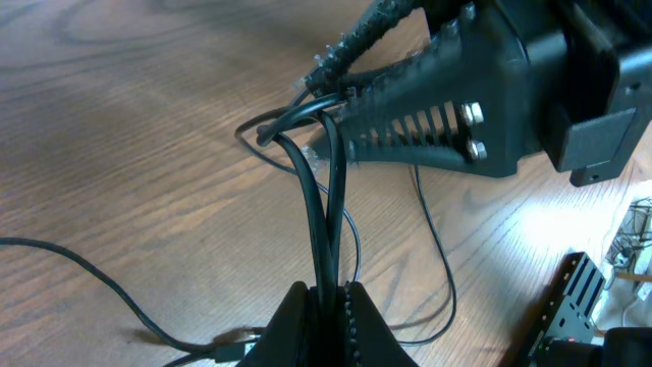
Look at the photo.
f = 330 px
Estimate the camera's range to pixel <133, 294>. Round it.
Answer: Around 0.30 m.
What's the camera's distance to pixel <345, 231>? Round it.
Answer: Around 0.40 m.
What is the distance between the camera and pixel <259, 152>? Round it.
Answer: Around 0.39 m.
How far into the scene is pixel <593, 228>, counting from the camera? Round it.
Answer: Around 0.60 m.
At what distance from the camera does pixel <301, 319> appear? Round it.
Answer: Around 0.07 m.
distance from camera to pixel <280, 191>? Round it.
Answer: Around 0.39 m.
